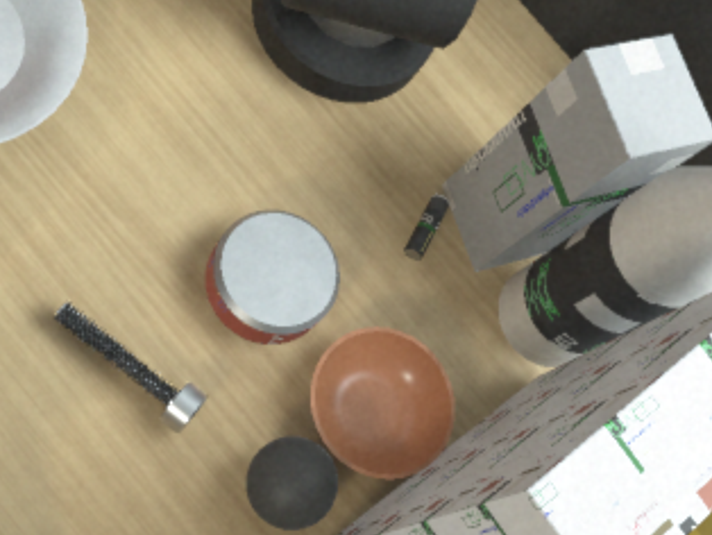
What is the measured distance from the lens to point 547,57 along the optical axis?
90.9 centimetres

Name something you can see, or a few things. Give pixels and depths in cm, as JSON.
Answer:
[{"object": "battery", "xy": [427, 227], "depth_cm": 80.6}, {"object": "box", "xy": [611, 454], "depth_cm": 47.7}, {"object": "ball", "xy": [291, 483], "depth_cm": 67.1}]

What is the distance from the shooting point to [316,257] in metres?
0.746

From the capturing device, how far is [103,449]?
69.5 cm

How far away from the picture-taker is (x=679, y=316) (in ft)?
2.068

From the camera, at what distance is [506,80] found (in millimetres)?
888

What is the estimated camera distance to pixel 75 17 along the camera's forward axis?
0.759 metres

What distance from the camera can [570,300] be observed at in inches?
28.90

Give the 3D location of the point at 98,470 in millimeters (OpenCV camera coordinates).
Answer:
(-157, 123, 691)

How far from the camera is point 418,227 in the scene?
80.7 cm

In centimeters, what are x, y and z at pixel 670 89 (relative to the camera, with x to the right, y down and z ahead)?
(18.2, -10.3, 66.8)
